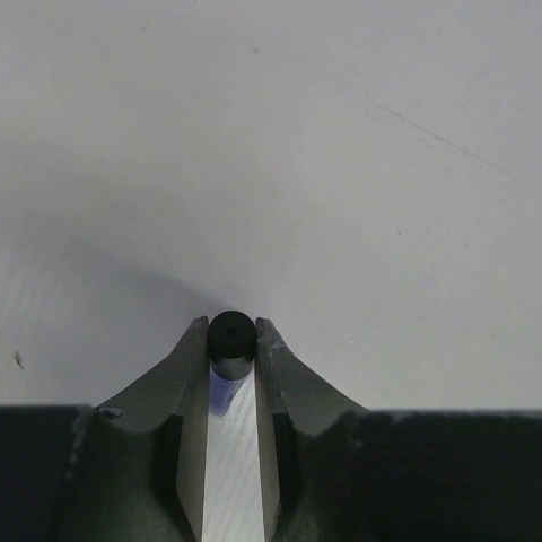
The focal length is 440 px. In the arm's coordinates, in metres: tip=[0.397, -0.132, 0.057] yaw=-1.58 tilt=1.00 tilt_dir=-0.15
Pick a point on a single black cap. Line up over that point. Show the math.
Single black cap: pixel (233, 337)
Where the gripper would land: (233, 329)
Gap right in the picture ≈ -0.004 m
Gap up in the picture ≈ -0.002 m
Picture right, in the arm's axes = (cos(yaw), sin(yaw)) = (cos(-1.58), sin(-1.58)) = (-0.009, -1.000)
Picture up, in the arm's axes = (-sin(yaw), cos(yaw)) = (1.000, -0.009)
Move = gap right × picture right + gap up × picture up = -0.004 × (-0.009, -1.000) + (-0.002) × (1.000, -0.009) = (-0.002, 0.004) m
Goal = tip + move = (0.397, -0.132) + (-0.002, 0.004) = (0.395, -0.128) m
Length of the move = √((-0.002)² + 0.004²) = 0.004 m
Lined up to begin with (within 0.02 m)? 0.004 < 0.02, so yes
